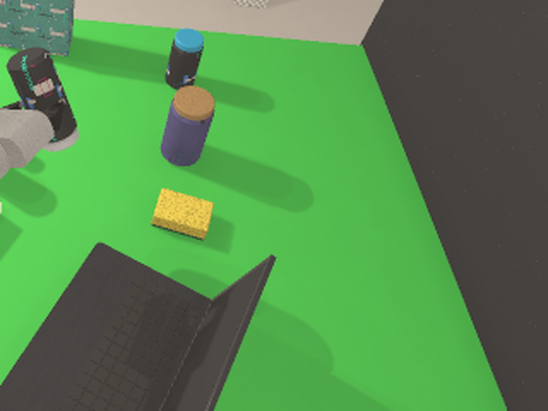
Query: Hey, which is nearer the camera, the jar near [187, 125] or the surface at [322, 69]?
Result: The jar near [187, 125]
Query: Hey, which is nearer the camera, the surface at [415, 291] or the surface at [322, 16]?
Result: The surface at [415, 291]
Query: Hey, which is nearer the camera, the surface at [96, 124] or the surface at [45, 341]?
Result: The surface at [45, 341]
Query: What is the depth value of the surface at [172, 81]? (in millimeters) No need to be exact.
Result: About 1175 mm
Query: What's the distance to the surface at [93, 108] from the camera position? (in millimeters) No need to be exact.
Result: About 1102 mm
